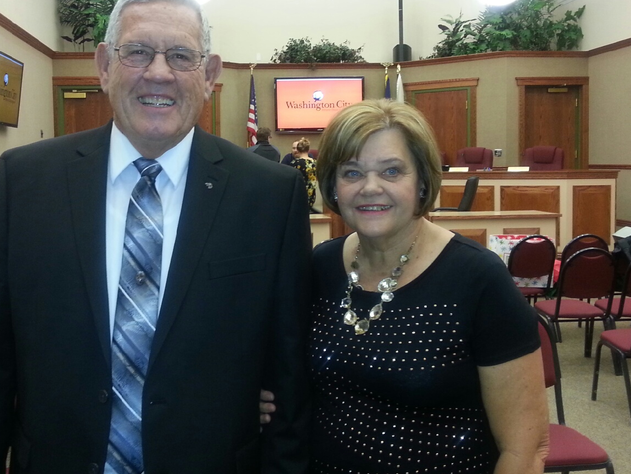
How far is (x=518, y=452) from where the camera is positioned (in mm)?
1453

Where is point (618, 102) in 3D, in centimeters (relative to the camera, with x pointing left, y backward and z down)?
(-468, -1044, -209)

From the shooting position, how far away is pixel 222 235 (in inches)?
50.7

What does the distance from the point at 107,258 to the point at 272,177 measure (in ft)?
1.22

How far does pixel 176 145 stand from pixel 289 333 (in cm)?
45

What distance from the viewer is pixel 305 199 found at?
1416 mm

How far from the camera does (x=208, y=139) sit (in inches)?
55.6

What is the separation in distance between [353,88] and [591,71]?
3.99 m

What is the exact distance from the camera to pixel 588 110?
448 inches

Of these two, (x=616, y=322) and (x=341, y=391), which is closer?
(x=341, y=391)

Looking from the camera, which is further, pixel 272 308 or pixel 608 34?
pixel 608 34

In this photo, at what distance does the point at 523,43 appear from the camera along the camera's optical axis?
1115cm

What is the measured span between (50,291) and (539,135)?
11.3m

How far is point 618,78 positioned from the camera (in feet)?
34.0

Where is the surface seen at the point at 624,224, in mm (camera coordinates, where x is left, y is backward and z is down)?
(-4580, -10129, -199)

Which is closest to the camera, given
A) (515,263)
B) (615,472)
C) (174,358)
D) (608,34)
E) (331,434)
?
(174,358)

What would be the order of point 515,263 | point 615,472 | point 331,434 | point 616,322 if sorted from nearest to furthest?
point 331,434, point 615,472, point 515,263, point 616,322

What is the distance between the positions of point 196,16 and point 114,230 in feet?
1.58

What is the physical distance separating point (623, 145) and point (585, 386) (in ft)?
23.2

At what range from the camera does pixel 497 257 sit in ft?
5.07

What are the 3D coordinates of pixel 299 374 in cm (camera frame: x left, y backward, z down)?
(3, -138, 28)

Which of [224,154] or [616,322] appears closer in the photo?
[224,154]

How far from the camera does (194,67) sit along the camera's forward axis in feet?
4.38
